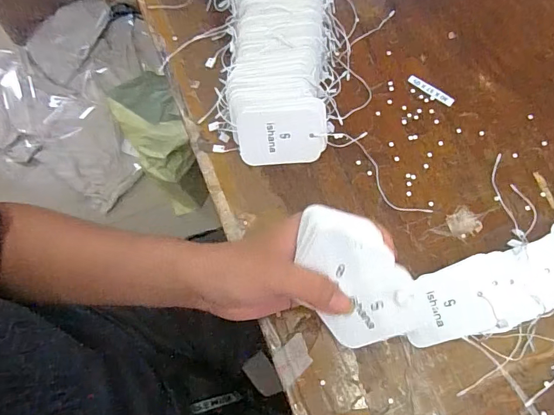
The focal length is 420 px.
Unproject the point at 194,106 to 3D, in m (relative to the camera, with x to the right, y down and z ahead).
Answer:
(-0.075, -0.094, 0.402)

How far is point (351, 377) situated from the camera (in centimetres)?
31.9

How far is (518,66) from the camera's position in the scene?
0.39m

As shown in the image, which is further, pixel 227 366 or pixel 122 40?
pixel 122 40

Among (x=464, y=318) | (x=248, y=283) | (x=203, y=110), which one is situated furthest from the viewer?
(x=203, y=110)

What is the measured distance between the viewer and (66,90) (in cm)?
118.2

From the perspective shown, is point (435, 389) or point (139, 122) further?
point (139, 122)

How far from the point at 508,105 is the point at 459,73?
0.182 ft

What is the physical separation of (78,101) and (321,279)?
1125 mm

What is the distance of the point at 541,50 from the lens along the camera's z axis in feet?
1.28

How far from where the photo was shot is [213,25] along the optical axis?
0.43m

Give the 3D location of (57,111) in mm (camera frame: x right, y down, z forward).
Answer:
(-570, -253, 1179)

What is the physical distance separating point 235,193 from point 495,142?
239mm

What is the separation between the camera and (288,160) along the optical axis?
1.225ft

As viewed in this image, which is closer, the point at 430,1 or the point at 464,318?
the point at 464,318

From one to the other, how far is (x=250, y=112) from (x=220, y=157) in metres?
0.05

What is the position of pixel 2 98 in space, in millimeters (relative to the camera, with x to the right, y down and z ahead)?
(-716, -288, 1196)

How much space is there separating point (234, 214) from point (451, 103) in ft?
0.74

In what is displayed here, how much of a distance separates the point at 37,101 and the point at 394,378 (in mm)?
1200

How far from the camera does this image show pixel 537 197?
1.129 feet

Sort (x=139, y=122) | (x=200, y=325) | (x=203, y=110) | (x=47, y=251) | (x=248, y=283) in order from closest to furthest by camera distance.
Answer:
(x=248, y=283) < (x=47, y=251) < (x=203, y=110) < (x=200, y=325) < (x=139, y=122)

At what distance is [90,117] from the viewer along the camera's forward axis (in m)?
1.17

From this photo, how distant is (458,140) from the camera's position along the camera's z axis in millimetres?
368
